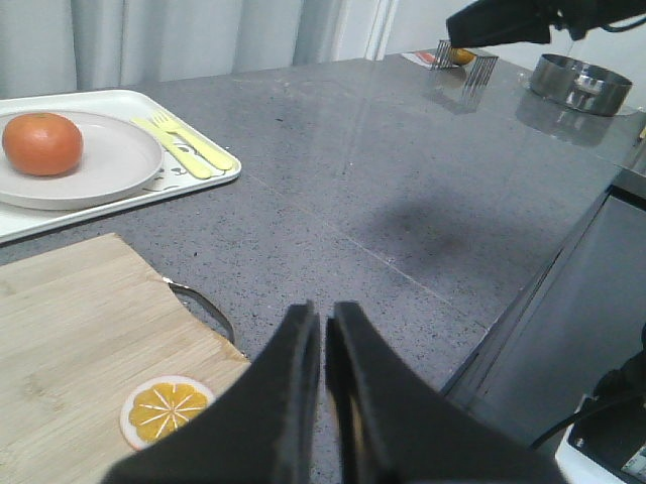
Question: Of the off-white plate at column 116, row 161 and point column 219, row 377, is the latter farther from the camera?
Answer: No

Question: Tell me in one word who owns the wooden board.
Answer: Unknown

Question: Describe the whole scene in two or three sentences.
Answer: A grey speckled surface holds a wooden board with a citrus slice near its edge, and a white tray carrying a pale plate with a round orange-red item on it and yellow utensils beside it. A metal container sits in the far background at the upper right. Dark gripper parts show at the edges of the view.

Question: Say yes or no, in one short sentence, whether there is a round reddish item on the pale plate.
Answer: Yes, a round reddish item is on the pale plate.

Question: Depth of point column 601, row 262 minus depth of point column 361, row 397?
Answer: Roughly 916 mm.

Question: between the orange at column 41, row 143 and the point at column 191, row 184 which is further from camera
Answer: The point at column 191, row 184, it's more distant.

